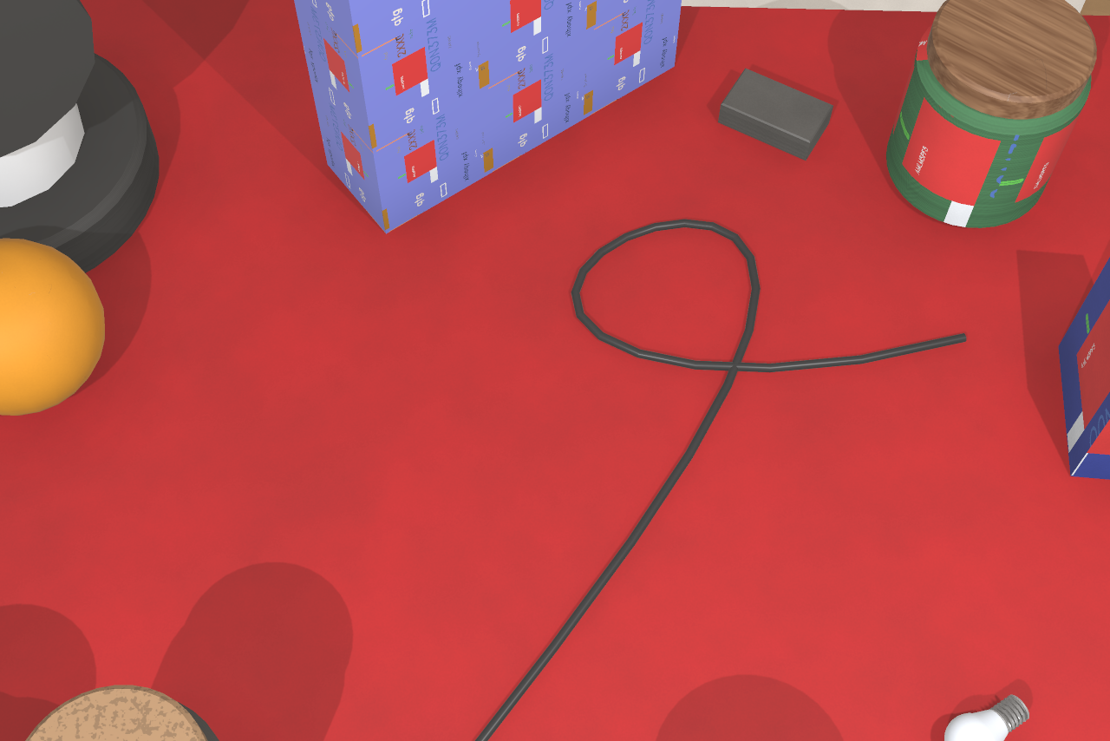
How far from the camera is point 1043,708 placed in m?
0.607

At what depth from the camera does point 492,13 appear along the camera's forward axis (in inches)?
25.67

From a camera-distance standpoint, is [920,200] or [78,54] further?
[920,200]

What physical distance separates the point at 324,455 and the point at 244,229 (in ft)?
0.440

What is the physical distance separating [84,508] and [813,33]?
0.448 m

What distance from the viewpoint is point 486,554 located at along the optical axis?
64.0cm

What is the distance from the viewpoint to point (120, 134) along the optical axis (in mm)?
712

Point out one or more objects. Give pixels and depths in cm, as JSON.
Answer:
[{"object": "bulb", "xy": [989, 722], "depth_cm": 58.4}]

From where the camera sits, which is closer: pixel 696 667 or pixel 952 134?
pixel 696 667

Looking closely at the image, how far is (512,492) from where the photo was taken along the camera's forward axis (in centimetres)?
65.5

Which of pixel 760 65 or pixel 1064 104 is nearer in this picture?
pixel 1064 104

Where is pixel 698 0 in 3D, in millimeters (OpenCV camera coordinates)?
(96, -246, 981)

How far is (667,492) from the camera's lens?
2.137ft

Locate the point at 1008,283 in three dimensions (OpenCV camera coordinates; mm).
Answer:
(220, -42, 713)

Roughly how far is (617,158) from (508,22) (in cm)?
11.2

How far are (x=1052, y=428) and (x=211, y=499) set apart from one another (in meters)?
0.381

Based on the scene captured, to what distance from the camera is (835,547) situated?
2.108 ft

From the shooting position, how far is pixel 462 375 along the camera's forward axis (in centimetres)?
68.6
